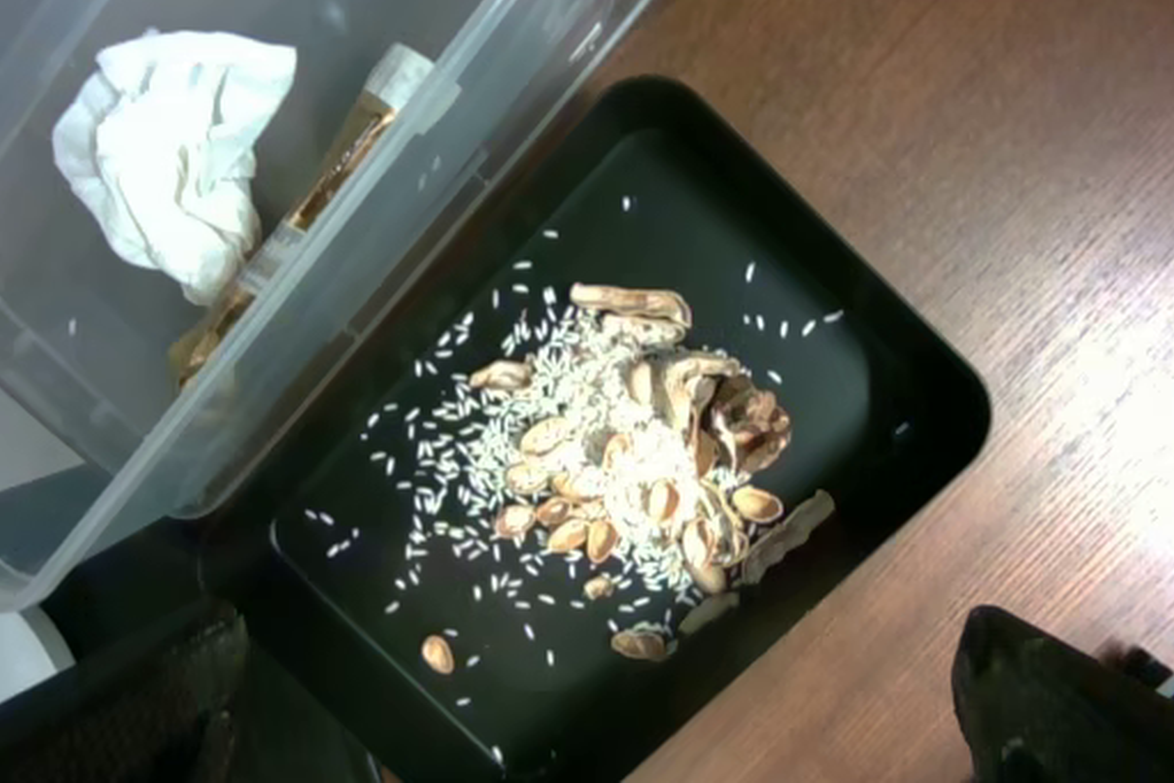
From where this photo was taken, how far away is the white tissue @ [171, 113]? Approximately 27.5 cm.
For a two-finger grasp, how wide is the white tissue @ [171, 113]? 7.9 cm wide.
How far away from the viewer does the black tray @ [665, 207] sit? The depth is 30.3 cm.
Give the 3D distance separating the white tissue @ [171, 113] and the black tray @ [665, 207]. Best guess: 19.0 cm.
